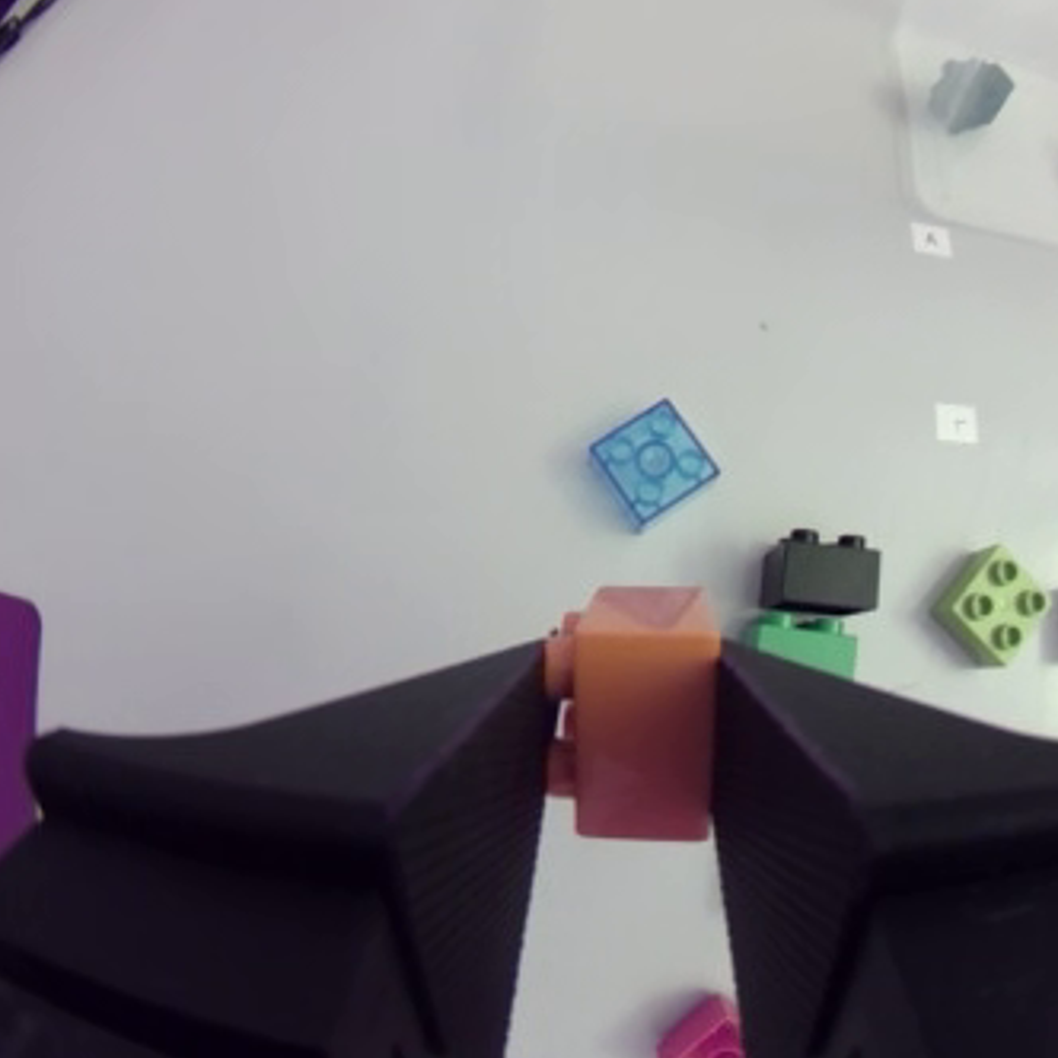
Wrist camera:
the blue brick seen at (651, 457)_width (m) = 0.03
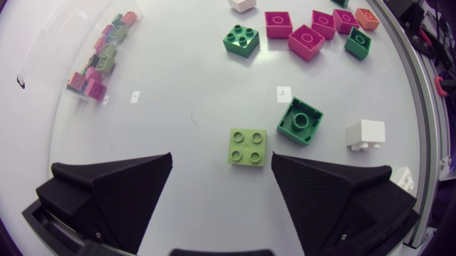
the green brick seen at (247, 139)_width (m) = 0.03
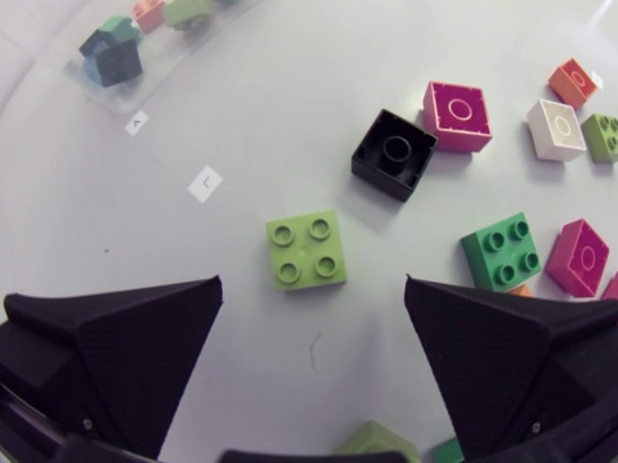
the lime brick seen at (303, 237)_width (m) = 0.03
